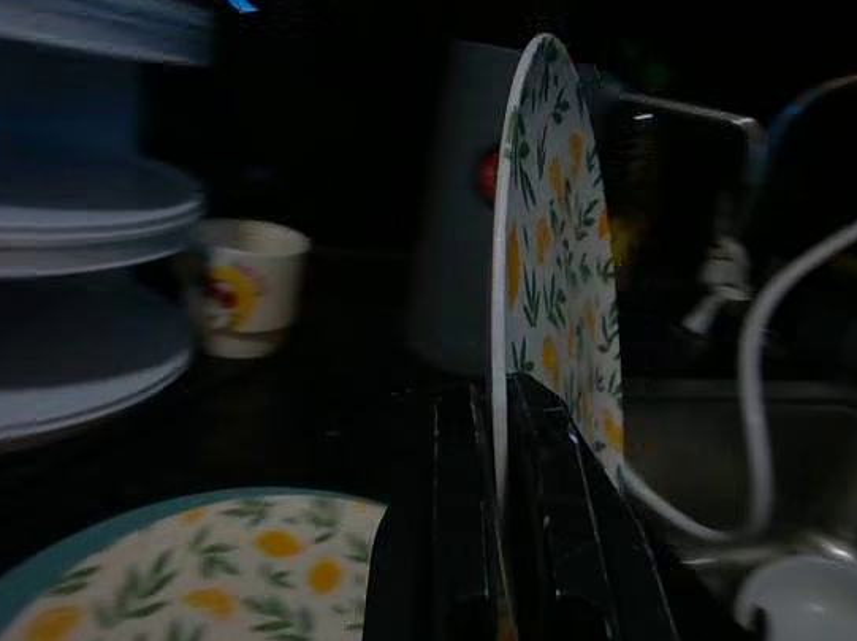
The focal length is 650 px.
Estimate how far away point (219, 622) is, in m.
0.219
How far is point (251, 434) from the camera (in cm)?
37.1
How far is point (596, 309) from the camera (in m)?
0.222
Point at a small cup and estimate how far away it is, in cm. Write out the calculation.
Pixel: (244, 287)
Edge pixels: (206, 282), (298, 299)
Apparent size = √((298 - 206)² + (299 - 282)²) = 94 px
Physical size ≈ 6.2 cm
Depth = focal length × physical size / apparent size = 650 × 6.2 / 94 = 42.9 cm
